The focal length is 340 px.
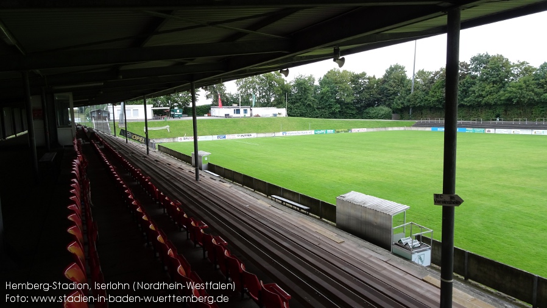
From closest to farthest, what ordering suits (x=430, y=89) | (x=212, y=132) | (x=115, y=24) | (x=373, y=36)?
(x=115, y=24) < (x=373, y=36) < (x=212, y=132) < (x=430, y=89)

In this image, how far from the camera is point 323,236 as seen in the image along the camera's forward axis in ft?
32.9

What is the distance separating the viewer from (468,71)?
2899 inches

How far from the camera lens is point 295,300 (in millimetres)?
5551

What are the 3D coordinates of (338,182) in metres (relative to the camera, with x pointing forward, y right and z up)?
(19.70, 3.79, -1.66)

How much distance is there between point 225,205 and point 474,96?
66164 mm

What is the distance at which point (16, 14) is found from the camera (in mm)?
4570

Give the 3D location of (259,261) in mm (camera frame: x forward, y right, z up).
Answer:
(7047, -297, -2222)

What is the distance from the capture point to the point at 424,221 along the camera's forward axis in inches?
508

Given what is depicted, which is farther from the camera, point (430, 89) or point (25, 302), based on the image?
point (430, 89)

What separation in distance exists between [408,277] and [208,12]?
672cm

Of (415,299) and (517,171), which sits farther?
(517,171)

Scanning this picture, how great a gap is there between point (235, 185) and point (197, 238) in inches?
429

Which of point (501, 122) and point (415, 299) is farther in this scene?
point (501, 122)

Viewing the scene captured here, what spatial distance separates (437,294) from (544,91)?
67357 millimetres

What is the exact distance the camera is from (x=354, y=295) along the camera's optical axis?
597 cm

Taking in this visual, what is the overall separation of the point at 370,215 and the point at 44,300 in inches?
322

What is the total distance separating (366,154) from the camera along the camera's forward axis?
102 feet

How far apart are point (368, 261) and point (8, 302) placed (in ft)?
22.6

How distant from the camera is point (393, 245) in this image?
9367mm

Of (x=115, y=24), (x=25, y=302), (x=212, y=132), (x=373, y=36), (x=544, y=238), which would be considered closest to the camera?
(x=25, y=302)

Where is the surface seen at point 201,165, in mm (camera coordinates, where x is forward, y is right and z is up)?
(20922, -4441, -712)

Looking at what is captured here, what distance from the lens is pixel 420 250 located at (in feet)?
28.6
